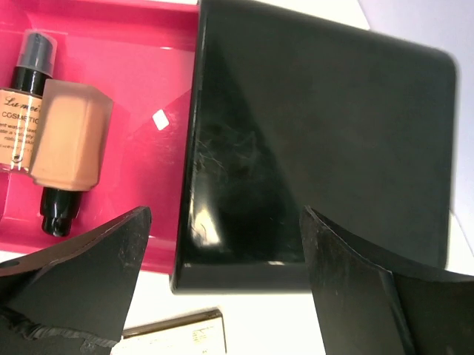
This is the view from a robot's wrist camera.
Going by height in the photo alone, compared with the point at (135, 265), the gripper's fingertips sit higher.
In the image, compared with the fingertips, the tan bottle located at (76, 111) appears higher.
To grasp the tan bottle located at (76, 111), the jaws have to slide left.
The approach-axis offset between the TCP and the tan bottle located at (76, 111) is 3 in.
